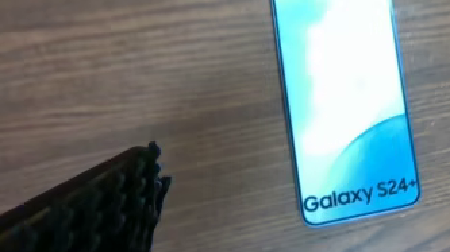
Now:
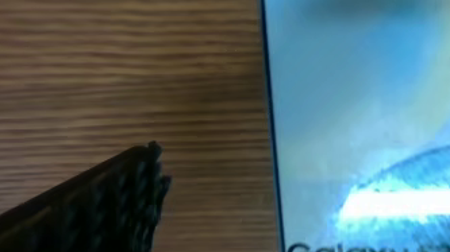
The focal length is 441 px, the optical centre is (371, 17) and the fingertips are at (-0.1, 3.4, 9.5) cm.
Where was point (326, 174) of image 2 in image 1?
[322, 147]
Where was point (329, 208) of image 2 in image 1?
[325, 168]
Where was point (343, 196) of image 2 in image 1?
[332, 160]
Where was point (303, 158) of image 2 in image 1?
[308, 140]
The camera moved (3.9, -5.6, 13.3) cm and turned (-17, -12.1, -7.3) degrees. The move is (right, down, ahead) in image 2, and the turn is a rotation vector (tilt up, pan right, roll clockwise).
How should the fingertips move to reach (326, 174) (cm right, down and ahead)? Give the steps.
In image 1: (322, 147)
Lens distortion: small
With the camera's turn undone = (322, 147) rotated by (17, 12.1, 7.3) degrees = (409, 11)
Disparity in y = 11 - 174 = -163 px
Pixels from centre = 11 - 17 = -6 px
Depth = (focal length * move down - pixels from centre * move ahead) / disparity = (441 * (-5.6) - (-6) * 13.3) / (-163) = (-2469.6 - (-79.8)) / (-163) = -2389.8 / (-163) = 14.7 cm
Right of the camera = (x - centre x) * depth / focal length = (326 - 371) * 14.7 / 441 = -1.5 cm
Down from the camera = (y - centre y) * depth / focal length = (174 - 17) * 14.7 / 441 = 5.2 cm
Offset = (right, down, depth) - fingertips = (-1.5, 5.2, 14.7) - (-0.1, 3.4, 9.5) = (-1.4, 1.8, 5.2) cm
Between the fingers? no
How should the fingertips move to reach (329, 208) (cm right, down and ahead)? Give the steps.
In image 1: (325, 168)
Lens distortion: small
With the camera's turn undone = (325, 168) rotated by (17, 12.1, 7.3) degrees = (409, 31)
Disparity in y = 31 - 208 = -177 px
Pixels from centre = 31 - 17 = 14 px
Depth = (focal length * move down - pixels from centre * move ahead) / disparity = (441 * (-5.6) - 14 * 13.3) / (-177) = (-2469.6 - 186.2) / (-177) = -2655.8 / (-177) = 15.0 cm
Right of the camera = (x - centre x) * depth / focal length = (329 - 371) * 15.0 / 441 = -1.4 cm
Down from the camera = (y - centre y) * depth / focal length = (208 - 17) * 15.0 / 441 = 6.5 cm
Offset = (right, down, depth) - fingertips = (-1.4, 6.5, 15.0) - (-0.1, 3.4, 9.5) = (-1.3, 3.1, 5.5) cm
Between the fingers? no
